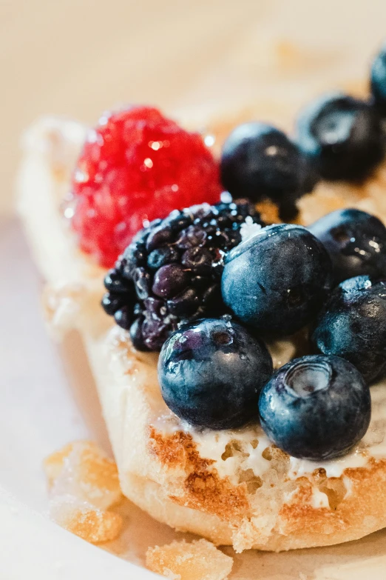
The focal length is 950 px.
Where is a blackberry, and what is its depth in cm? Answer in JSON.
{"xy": [174, 271], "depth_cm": 12.3}
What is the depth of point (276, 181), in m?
0.149
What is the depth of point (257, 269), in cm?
11.8
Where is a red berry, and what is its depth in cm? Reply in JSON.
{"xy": [137, 178], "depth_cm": 14.7}
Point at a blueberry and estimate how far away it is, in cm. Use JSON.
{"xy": [213, 372], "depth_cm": 11.4}
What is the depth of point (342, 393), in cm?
11.0
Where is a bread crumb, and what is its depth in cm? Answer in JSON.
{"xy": [83, 474], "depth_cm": 13.7}
